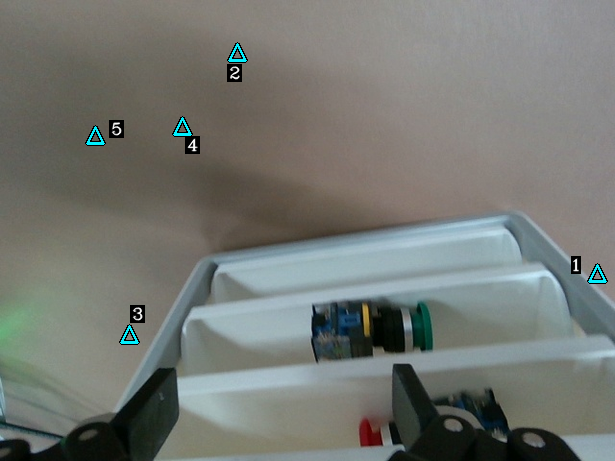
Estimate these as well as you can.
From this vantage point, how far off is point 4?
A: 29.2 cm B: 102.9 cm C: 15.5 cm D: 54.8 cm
A

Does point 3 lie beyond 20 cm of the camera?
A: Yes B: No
A

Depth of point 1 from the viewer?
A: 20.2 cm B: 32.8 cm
B

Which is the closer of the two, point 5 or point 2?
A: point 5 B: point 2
B

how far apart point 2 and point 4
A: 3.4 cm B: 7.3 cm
B

